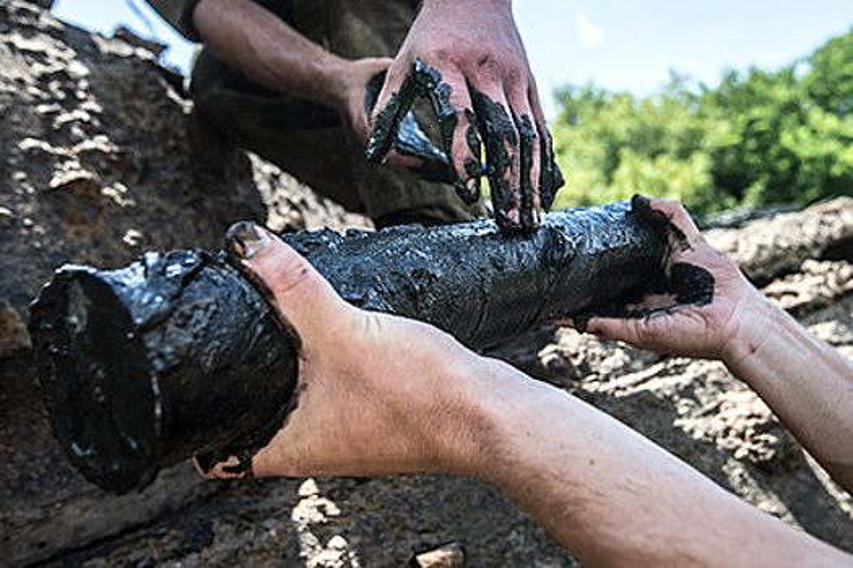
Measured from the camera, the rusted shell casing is 40 cm away.
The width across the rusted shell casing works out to 10 cm.
